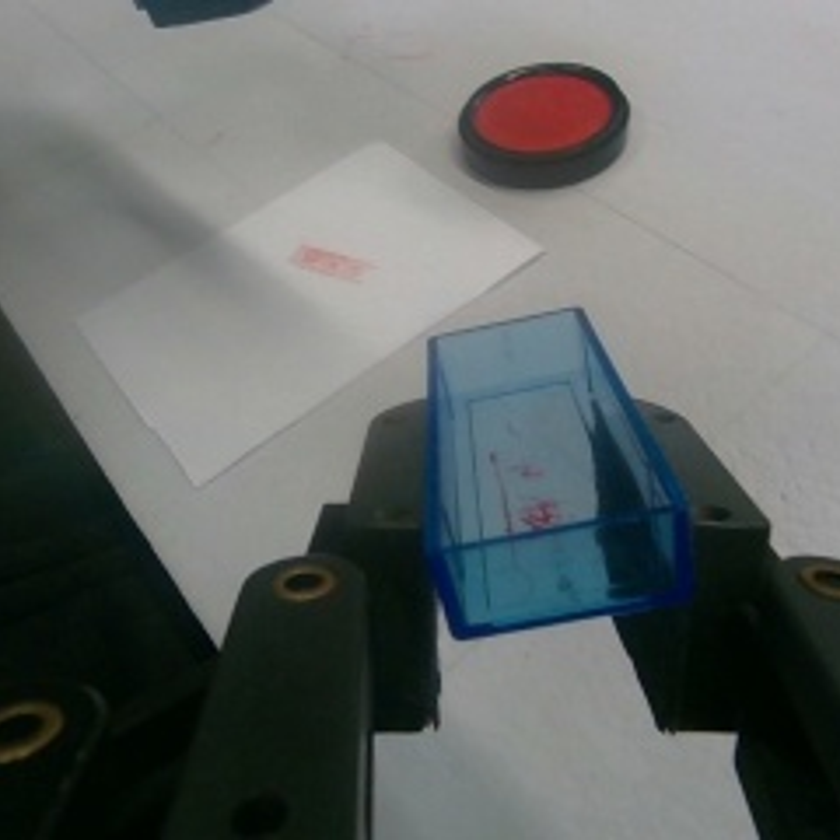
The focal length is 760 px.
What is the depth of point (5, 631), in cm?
21.4
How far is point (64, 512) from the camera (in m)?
0.255
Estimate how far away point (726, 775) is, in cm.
17.1
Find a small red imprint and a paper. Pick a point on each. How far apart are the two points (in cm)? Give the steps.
Small red imprint: pixel (337, 267), depth ≈ 28.8 cm
Paper: pixel (257, 323), depth ≈ 27.6 cm
Gap in the image plane ≈ 3.6 cm
Depth gap = 28.8 − 27.6 = 1.2 cm
Distance = √(gap in the image plane² + depth gap²) = √(3.6² + 1.2²) = 3.8 cm
